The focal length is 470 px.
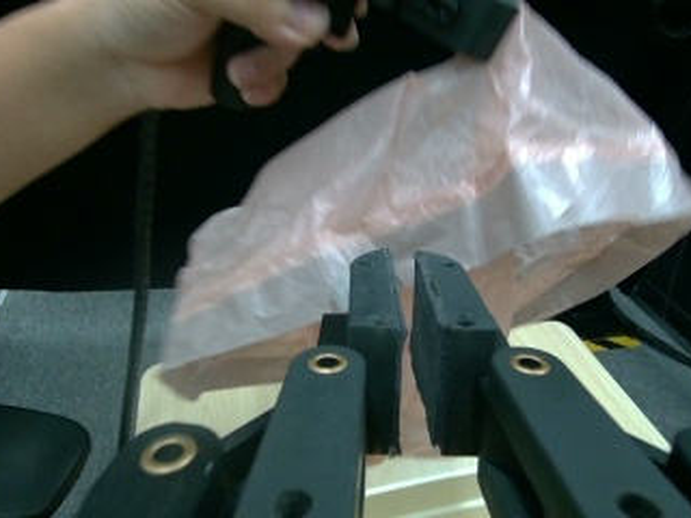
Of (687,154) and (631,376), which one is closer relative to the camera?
(687,154)

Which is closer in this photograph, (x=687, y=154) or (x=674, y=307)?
(x=687, y=154)

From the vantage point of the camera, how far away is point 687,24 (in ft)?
3.874

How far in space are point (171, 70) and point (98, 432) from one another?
3.805ft

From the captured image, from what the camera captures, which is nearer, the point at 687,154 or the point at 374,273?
the point at 374,273

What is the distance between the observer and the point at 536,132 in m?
0.161

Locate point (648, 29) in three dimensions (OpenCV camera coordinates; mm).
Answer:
(802, -608, 1201)

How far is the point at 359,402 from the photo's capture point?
0.063 metres

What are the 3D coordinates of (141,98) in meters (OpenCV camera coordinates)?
(-0.107, -0.085, 0.249)

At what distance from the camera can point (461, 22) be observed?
0.567ft

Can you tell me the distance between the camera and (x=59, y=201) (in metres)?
1.096

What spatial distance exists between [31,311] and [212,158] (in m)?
0.813

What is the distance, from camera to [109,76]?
0.236 meters

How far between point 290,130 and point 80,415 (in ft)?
2.847

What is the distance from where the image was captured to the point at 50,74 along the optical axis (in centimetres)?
23.1

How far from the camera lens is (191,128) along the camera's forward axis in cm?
103.7

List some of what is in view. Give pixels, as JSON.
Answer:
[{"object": "bag", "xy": [445, 184]}]

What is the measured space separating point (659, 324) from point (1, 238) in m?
2.053
